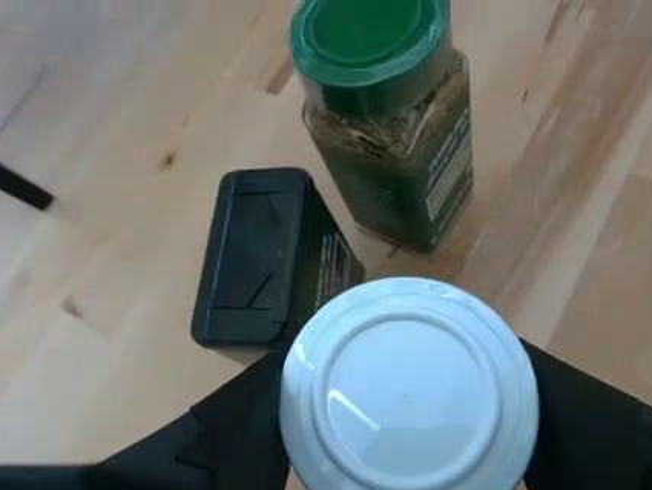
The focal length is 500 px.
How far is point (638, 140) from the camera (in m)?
0.21
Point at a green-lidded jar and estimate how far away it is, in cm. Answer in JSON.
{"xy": [381, 66], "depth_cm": 12.6}
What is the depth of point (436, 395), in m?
0.08
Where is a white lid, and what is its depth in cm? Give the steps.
Location: (411, 406)
Opposite edges: (281, 408), (537, 408)
Size in the image = 537 - 281 = 256 px
Actual size: about 4.4 cm
Depth = focal length * actual size / size in the image = 500 * 4.4 / 256 = 8.6 cm
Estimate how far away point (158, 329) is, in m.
0.24
